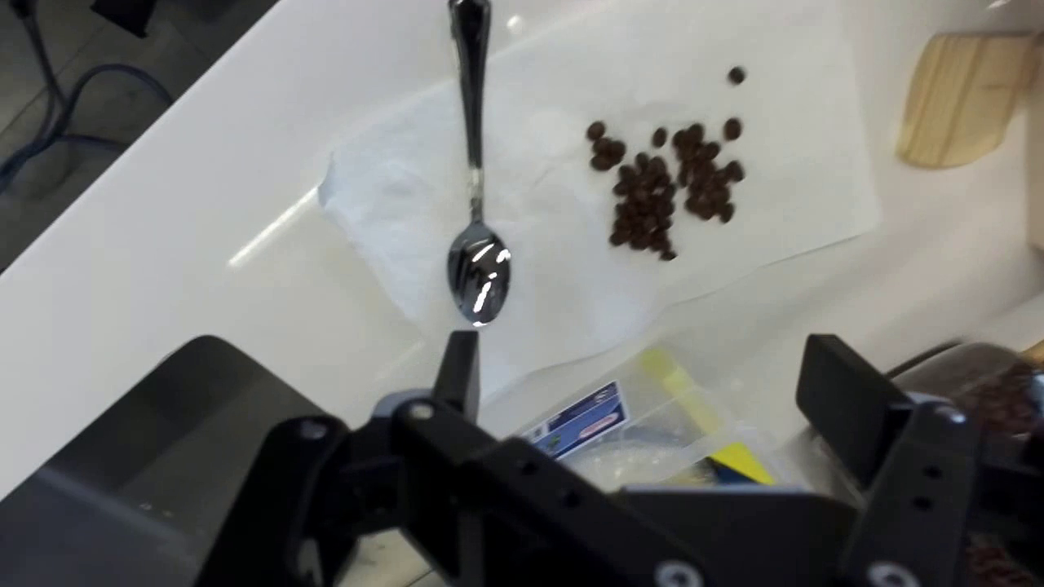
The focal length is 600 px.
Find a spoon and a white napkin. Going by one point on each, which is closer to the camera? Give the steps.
Spoon: at (479, 255), depth ≈ 33.9 cm
White napkin: at (629, 66), depth ≈ 29.8 cm
Compare the depths: 29.8 < 33.9
Closer: white napkin
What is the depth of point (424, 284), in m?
0.346
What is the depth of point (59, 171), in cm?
119.9
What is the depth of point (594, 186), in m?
0.328
